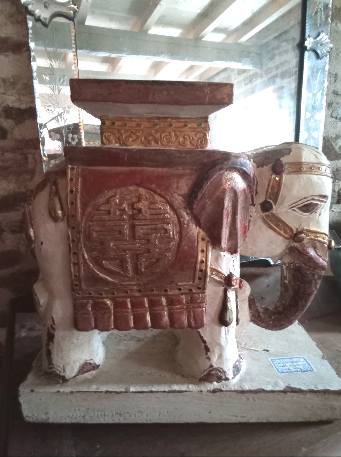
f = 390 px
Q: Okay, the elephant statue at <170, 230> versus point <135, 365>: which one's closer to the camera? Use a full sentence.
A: Weighing the elephant statue at <170, 230> against point <135, 365> for camera distance, the nearer is the elephant statue at <170, 230>.
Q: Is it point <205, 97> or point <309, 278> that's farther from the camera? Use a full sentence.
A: Comparing how far point <205, 97> and point <309, 278> are from the camera, the farther is point <309, 278>.
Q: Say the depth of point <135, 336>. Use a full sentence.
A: Measured from the camera, point <135, 336> is 842 millimetres away.
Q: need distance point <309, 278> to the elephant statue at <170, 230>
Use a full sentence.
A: The segment joining point <309, 278> and the elephant statue at <170, 230> has a length of 263 millimetres.
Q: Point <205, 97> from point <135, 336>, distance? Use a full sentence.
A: Point <205, 97> and point <135, 336> are 512 millimetres apart.
